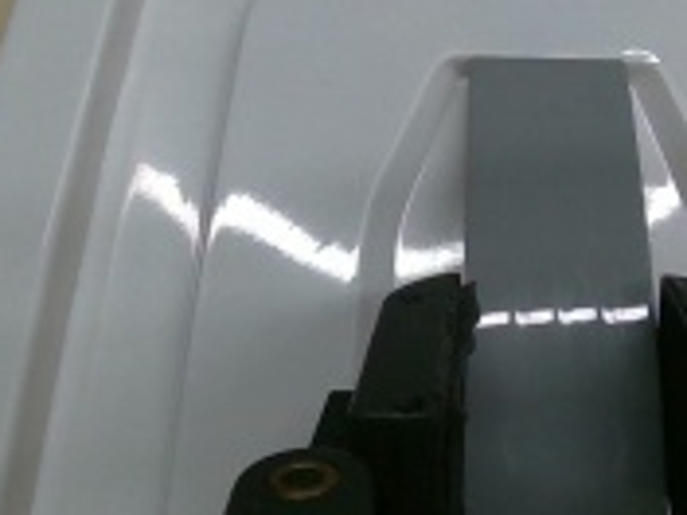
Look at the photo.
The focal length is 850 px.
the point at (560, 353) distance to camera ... 99mm.
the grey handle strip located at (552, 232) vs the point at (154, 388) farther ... The point at (154, 388).
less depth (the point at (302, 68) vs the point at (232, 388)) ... The point at (232, 388).
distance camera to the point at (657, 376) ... 98mm.
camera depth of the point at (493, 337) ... 100mm.
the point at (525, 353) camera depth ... 98mm.
